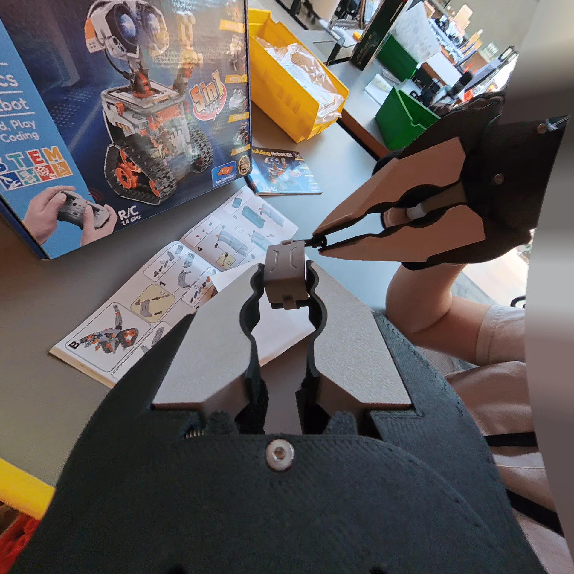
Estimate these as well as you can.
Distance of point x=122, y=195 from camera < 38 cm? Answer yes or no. yes
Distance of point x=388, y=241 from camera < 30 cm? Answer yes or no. yes
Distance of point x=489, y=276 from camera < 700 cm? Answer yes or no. yes
